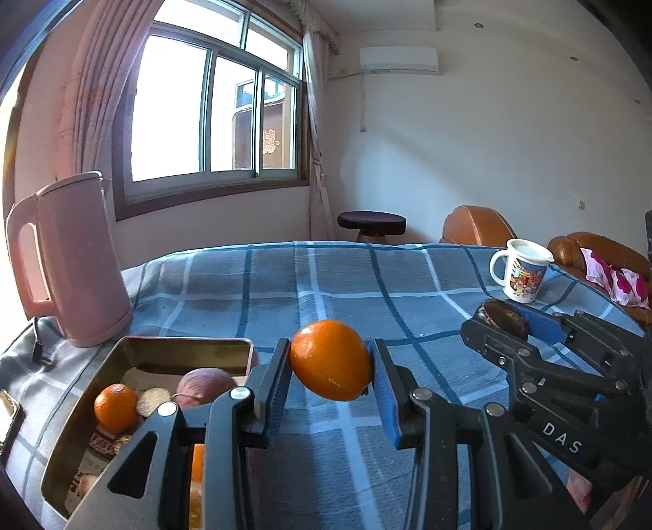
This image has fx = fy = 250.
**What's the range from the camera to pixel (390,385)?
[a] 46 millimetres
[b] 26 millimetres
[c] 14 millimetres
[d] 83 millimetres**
[d] 83 millimetres

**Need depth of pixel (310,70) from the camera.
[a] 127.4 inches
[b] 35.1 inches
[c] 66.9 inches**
[c] 66.9 inches

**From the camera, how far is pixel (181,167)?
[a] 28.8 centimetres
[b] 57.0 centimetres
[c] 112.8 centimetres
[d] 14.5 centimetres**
[c] 112.8 centimetres

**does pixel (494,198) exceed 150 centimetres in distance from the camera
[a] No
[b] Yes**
[b] Yes

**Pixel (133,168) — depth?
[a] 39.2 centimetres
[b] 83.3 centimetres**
[b] 83.3 centimetres

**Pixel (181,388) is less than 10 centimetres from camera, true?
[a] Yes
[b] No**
[b] No

